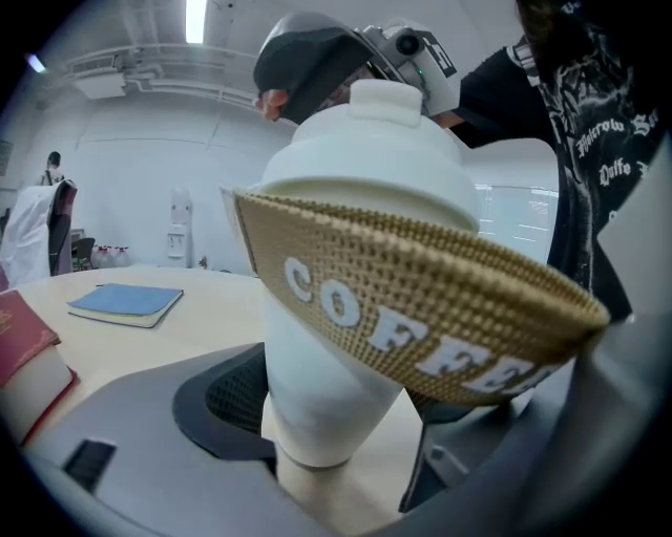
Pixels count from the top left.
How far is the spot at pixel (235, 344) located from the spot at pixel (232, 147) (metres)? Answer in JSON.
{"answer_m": 3.08}
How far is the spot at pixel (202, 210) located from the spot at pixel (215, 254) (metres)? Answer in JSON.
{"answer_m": 0.71}
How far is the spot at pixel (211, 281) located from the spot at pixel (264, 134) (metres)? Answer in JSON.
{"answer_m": 3.07}
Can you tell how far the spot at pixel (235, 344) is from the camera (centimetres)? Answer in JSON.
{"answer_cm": 19}
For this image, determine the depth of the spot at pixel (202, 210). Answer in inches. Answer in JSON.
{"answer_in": 75}
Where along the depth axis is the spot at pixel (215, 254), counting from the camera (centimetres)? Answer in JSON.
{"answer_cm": 215}
